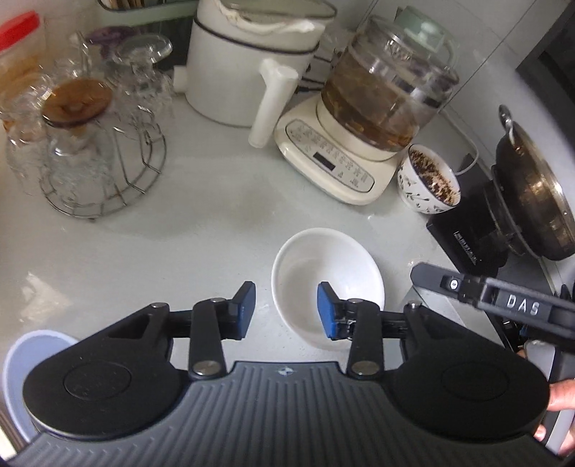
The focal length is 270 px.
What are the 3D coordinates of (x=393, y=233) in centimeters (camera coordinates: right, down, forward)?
(15.4, 1.2, 37.0)

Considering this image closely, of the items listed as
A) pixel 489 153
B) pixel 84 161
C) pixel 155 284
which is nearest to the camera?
pixel 84 161

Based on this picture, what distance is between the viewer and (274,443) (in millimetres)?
38

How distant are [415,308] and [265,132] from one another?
26.6 centimetres

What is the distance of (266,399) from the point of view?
1.95 inches

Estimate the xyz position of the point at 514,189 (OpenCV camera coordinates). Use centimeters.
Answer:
(45.2, -7.1, 39.0)

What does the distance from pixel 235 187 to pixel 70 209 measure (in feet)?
0.65

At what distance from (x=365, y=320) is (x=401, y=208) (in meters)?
0.36

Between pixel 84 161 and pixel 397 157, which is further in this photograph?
pixel 397 157

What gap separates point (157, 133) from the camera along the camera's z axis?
0.990ft

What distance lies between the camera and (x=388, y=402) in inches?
1.83

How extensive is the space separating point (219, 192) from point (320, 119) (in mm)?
182

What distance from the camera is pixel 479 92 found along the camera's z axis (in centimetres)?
59.2

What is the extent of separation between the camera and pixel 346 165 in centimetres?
34.6

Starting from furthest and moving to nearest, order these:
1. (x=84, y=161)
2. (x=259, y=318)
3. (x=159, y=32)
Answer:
1. (x=159, y=32)
2. (x=259, y=318)
3. (x=84, y=161)

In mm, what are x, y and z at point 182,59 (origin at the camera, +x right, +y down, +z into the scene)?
(-161, -255, 334)

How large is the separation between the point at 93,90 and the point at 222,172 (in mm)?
186

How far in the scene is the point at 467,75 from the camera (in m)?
0.59

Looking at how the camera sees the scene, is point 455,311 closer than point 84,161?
No

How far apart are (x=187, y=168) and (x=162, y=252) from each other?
0.352 ft

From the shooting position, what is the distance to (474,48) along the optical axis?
519mm

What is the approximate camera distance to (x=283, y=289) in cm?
24.5

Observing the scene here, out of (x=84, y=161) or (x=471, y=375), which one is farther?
(x=84, y=161)
